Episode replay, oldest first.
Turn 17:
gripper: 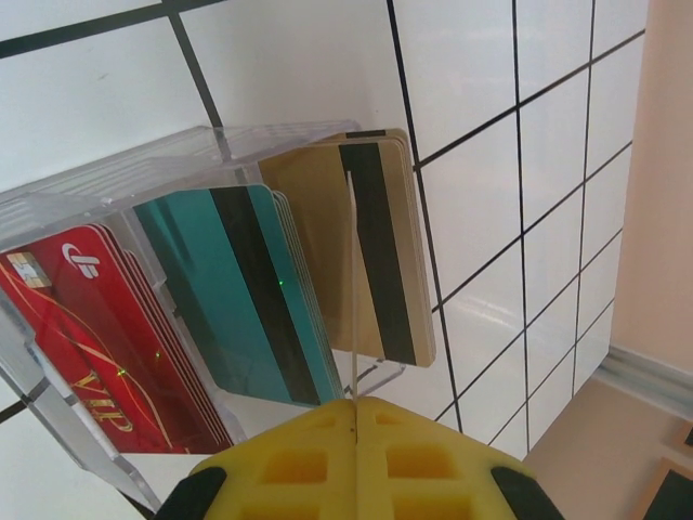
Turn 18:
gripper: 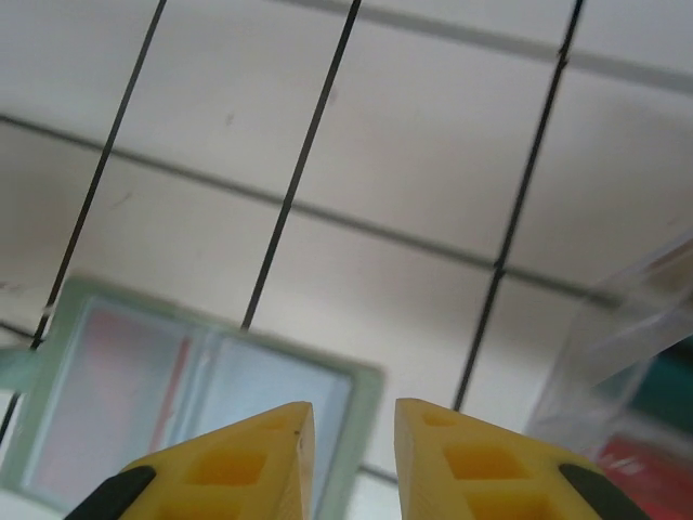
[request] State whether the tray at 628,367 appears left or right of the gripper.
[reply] Right
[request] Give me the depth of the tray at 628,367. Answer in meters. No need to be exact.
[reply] Approx. 0.14 m
